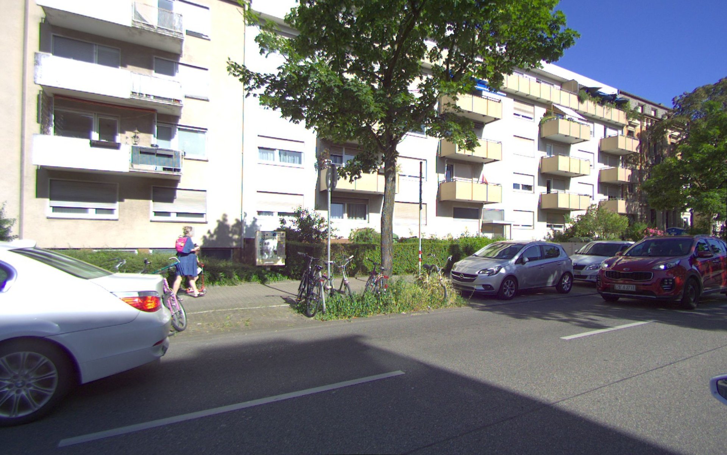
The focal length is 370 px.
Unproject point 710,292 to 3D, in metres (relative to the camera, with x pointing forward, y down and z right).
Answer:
(10.16, 1.63, 9.39)

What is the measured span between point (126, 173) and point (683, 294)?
1921 cm

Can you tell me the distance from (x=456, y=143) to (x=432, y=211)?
49.6ft

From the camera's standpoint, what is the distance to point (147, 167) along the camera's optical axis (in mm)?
15104

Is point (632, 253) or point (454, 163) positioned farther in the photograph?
point (454, 163)

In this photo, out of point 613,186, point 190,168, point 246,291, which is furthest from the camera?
point 613,186

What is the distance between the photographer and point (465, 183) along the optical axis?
2356 centimetres

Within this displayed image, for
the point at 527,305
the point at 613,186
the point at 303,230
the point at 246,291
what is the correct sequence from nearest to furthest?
the point at 527,305 < the point at 246,291 < the point at 303,230 < the point at 613,186

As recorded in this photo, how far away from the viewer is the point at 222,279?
1072 cm

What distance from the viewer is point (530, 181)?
29.3 meters

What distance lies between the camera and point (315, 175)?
20130 millimetres

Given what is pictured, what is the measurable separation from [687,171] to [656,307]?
13.4m

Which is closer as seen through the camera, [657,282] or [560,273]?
[657,282]

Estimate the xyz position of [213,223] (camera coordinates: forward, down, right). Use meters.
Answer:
(17.60, -0.31, -7.22)

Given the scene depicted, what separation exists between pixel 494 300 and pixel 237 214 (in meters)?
13.3

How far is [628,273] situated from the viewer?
8.79 m

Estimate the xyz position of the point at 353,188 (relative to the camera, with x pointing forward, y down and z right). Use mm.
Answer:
(21254, -2290, -719)

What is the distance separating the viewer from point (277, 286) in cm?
994

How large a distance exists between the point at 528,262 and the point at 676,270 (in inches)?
122

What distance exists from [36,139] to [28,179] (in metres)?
2.08

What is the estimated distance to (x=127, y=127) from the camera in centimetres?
1587

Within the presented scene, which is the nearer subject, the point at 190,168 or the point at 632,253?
the point at 632,253

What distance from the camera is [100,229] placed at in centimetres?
1540
